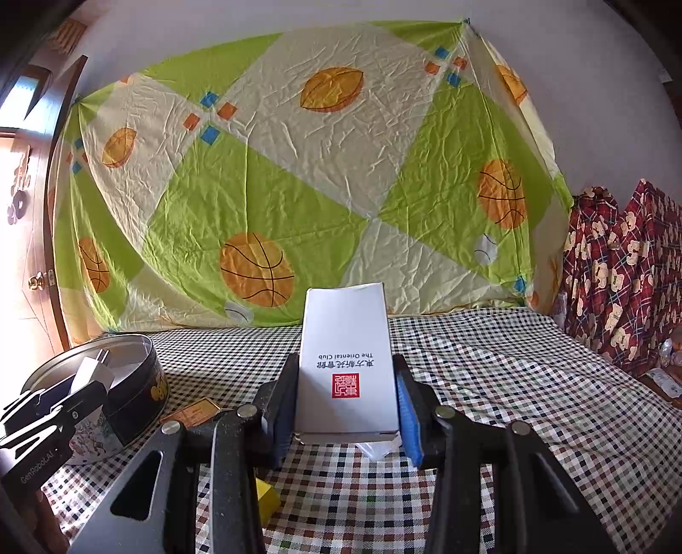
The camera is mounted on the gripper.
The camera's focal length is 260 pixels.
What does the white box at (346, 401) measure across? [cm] 3.9 centimeters
